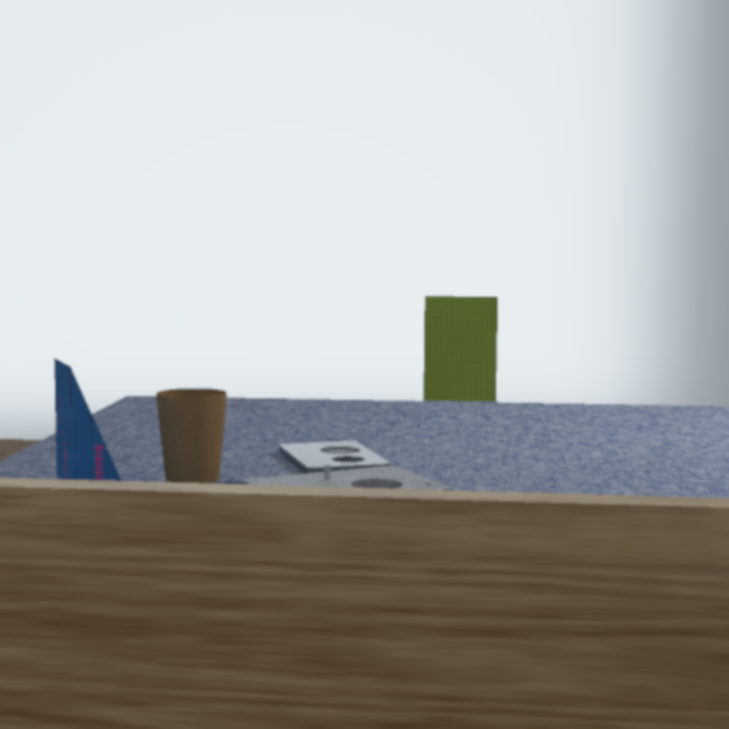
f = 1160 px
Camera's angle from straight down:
83 deg
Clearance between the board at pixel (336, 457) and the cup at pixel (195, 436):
5 inches
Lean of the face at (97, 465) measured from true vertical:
0 deg
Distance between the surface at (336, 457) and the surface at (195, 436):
9 inches
